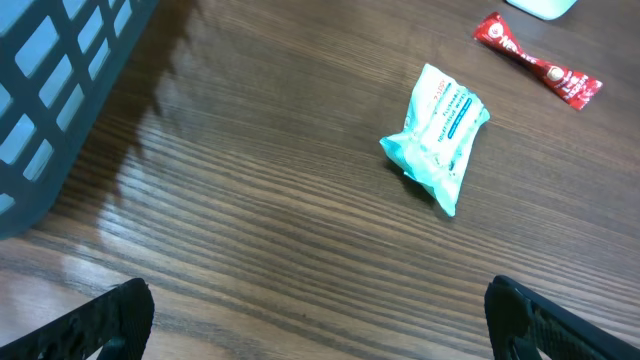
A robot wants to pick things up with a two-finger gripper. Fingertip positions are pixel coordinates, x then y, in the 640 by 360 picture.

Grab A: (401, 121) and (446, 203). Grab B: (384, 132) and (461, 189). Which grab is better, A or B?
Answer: B

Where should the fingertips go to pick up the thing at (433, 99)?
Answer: [[388, 116], [467, 168]]

